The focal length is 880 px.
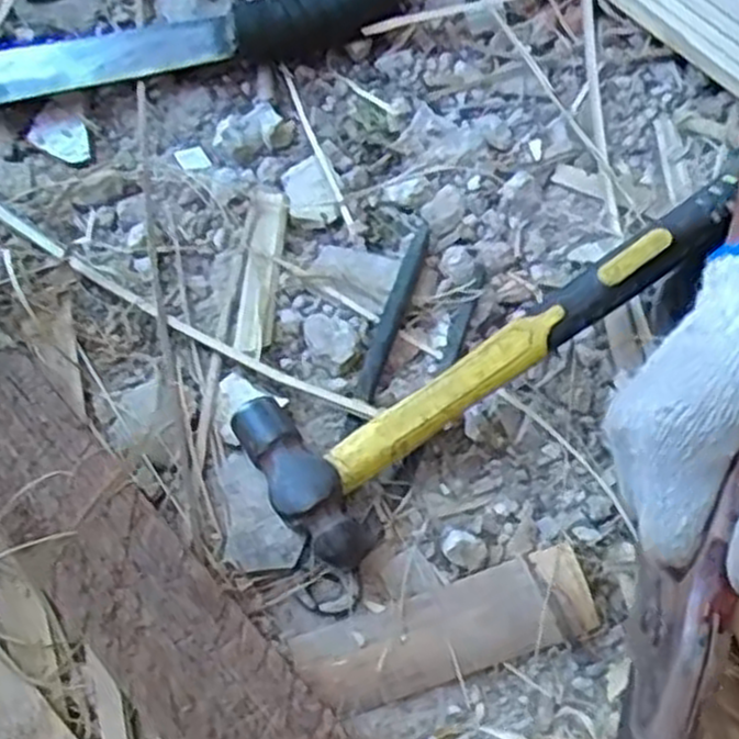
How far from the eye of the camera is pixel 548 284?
1.651 feet

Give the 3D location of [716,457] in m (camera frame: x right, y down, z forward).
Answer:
(0.126, 0.032, 0.318)

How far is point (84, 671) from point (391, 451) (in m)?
0.186

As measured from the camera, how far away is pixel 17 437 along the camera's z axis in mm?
419

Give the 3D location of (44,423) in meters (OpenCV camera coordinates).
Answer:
(-0.157, 0.027, 0.425)

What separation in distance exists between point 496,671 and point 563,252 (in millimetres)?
240

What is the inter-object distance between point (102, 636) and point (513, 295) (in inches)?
11.07

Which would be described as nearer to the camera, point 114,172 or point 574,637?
point 574,637

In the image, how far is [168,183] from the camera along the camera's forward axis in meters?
0.530

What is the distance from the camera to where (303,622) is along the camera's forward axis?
1.422 ft

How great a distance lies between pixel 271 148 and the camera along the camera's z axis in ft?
1.771

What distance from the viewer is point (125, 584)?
0.393m

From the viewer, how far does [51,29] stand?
56.6cm

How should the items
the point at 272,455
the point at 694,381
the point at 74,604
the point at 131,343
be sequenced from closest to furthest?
the point at 694,381 → the point at 74,604 → the point at 272,455 → the point at 131,343

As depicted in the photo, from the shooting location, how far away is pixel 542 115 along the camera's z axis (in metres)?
0.562

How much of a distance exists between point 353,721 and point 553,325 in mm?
221

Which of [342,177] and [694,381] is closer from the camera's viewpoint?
[694,381]

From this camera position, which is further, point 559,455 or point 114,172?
point 114,172

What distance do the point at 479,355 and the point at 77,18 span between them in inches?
13.27

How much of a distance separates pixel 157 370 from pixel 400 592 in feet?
0.587

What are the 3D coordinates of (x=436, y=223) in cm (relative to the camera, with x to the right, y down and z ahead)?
(3.9, -8.3, 51.6)

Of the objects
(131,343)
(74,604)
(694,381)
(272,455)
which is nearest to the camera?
(694,381)

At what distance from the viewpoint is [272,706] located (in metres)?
0.374
